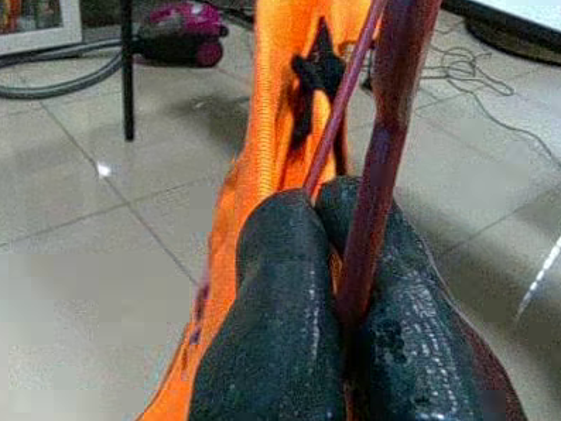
Question: Find the distance between the red rod at pixel column 406, row 44 and the camera. Measure in millimetres. Use a full sentence.
Answer: The z-distance from the camera to the red rod at pixel column 406, row 44 is 57 mm.

Question: The red rod at pixel column 406, row 44 to the spot at column 397, row 352, how far? Measure in millimetres. Use a full sentence.
Answer: The distance from the red rod at pixel column 406, row 44 to the spot at column 397, row 352 is 32 mm.

Question: Which one is more in the foreground, the spot at column 9, row 221 or the spot at column 396, row 312? Use a full sentence.
Answer: Comparing the spot at column 9, row 221 with the spot at column 396, row 312, the nearer to the camera is the spot at column 396, row 312.

Question: Does the spot at column 304, row 277 lie farther from the camera than the spot at column 13, row 358? (Y/N)
Answer: N

Question: What's the distance from my viewpoint to the spot at column 4, row 240? Measure in millimetres. Use a full sentence.
Answer: The z-distance from the camera to the spot at column 4, row 240 is 1131 mm.

